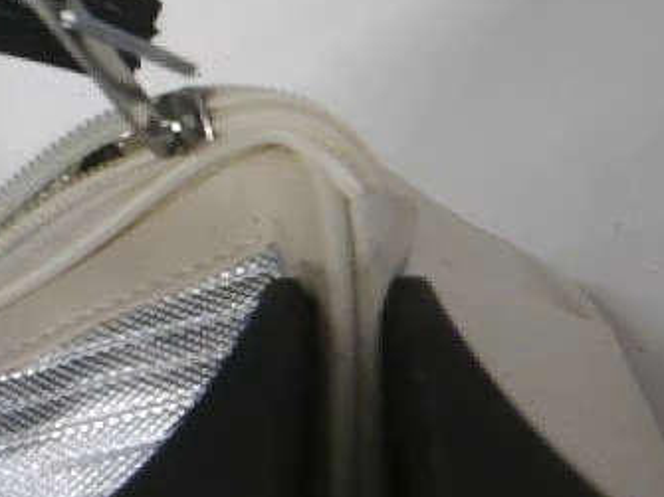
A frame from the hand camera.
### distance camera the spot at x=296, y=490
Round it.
The spot at x=296, y=490 sits 3in from the camera.

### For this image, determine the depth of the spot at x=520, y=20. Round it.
The scene depth at the spot at x=520, y=20 is 10in.

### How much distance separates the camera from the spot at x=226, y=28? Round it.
The scene depth at the spot at x=226, y=28 is 12in.

